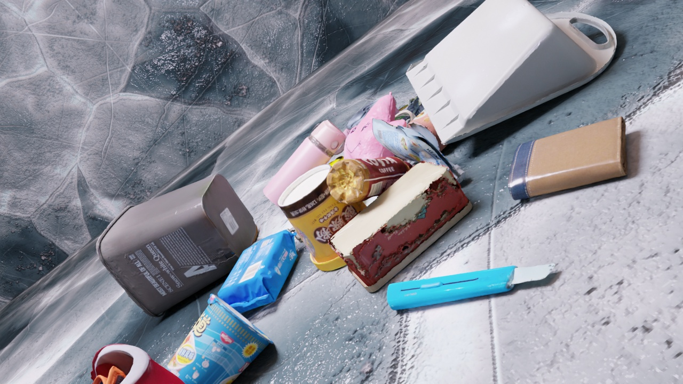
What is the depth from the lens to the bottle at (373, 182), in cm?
68.4
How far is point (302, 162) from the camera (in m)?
0.97
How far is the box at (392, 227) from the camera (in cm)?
60.5
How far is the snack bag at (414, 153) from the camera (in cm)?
71.0
